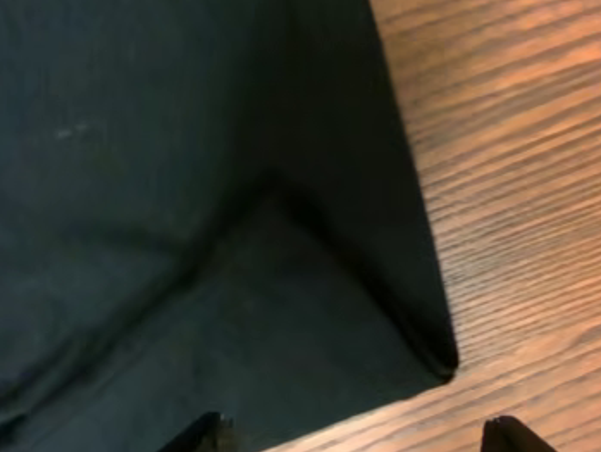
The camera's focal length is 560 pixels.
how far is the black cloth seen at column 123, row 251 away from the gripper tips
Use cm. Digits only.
11.3
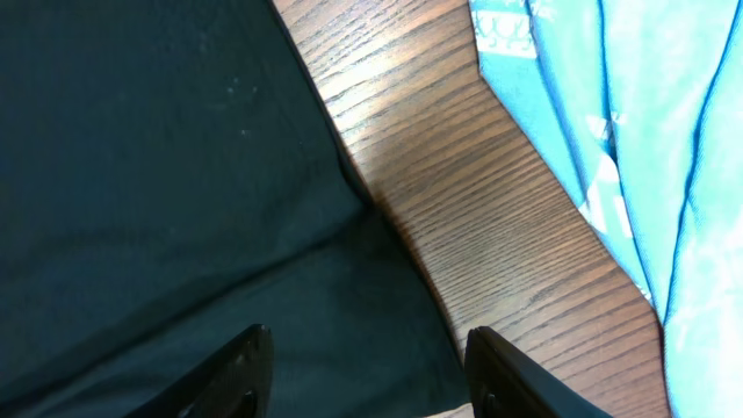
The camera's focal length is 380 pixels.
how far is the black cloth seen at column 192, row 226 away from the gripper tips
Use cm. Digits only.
17.0
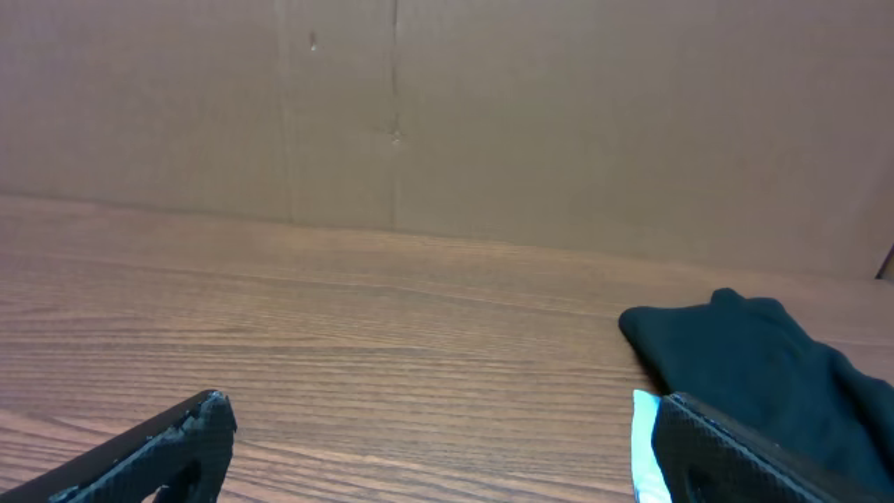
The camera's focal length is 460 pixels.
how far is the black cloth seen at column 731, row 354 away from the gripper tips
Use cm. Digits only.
37.1
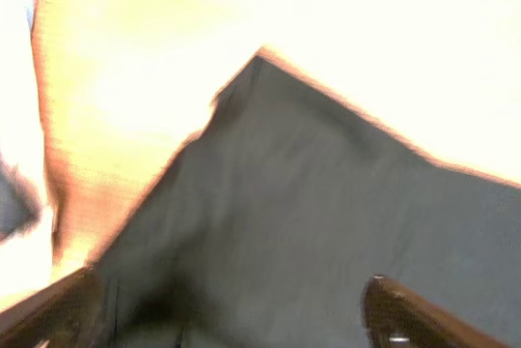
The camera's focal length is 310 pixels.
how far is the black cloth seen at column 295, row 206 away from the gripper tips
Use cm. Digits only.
15.8
